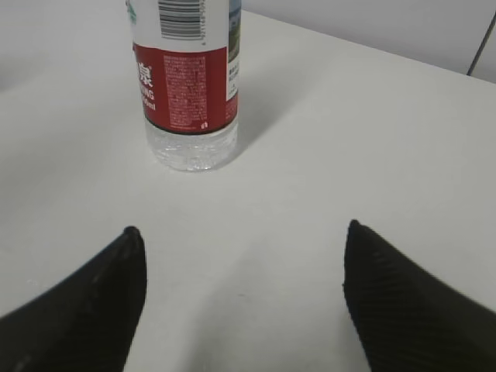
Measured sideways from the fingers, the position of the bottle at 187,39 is 2.7 centimeters to the left.
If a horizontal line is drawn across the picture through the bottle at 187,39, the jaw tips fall below it.
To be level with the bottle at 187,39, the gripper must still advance 10.3 centimeters.
